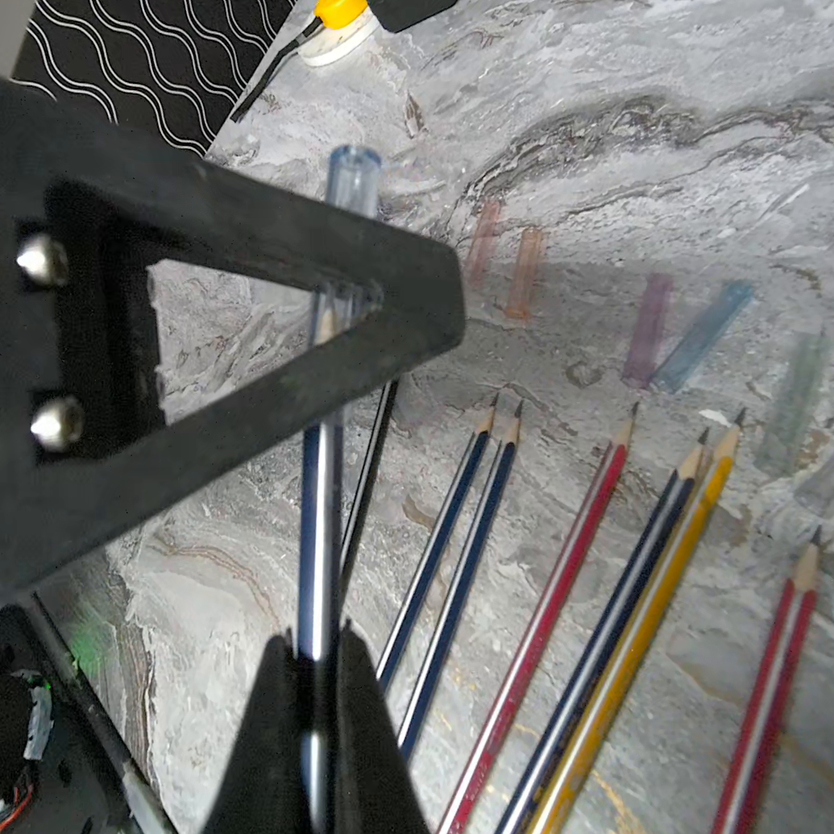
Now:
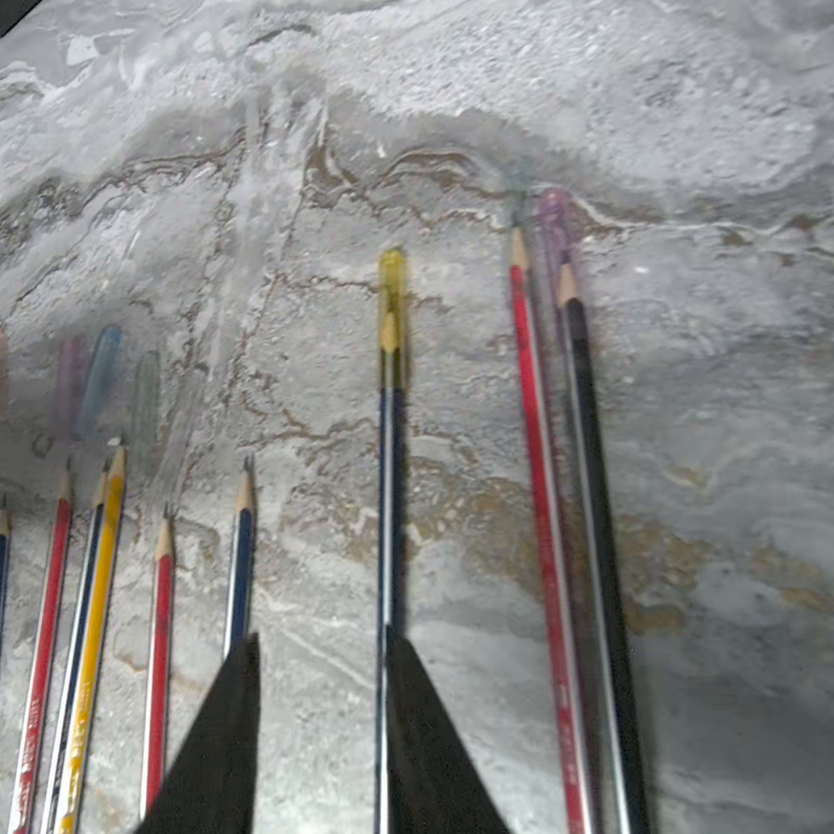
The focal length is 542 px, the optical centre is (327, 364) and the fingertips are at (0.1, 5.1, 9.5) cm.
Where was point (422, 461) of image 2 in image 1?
out of view
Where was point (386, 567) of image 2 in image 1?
out of view
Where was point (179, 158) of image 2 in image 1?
out of view
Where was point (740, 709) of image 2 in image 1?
out of view
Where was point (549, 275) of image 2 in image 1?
out of view
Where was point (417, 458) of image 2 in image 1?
out of view
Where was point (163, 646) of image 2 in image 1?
[780, 698]
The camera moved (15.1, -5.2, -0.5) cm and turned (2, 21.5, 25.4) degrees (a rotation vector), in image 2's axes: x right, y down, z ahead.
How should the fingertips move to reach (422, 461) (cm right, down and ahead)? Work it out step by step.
In image 1: out of view, so can't triangulate
Depth ≈ 17.3 cm
Right of the camera ≈ 3.0 cm
Down from the camera ≈ 2.9 cm
Offset = (right, down, depth) − fingertips = (3.0, 2.9, 17.3) − (0.1, 5.1, 9.5) = (2.9, -2.2, 7.8) cm
Would closing now pinch that exact spot? no
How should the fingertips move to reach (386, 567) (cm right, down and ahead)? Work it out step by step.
In image 1: out of view, so can't triangulate
Depth ≈ 16.6 cm
Right of the camera ≈ 1.8 cm
Down from the camera ≈ 5.8 cm
Offset = (right, down, depth) − fingertips = (1.8, 5.8, 16.6) − (0.1, 5.1, 9.5) = (1.7, 0.7, 7.1) cm
Would closing now pinch that exact spot? no
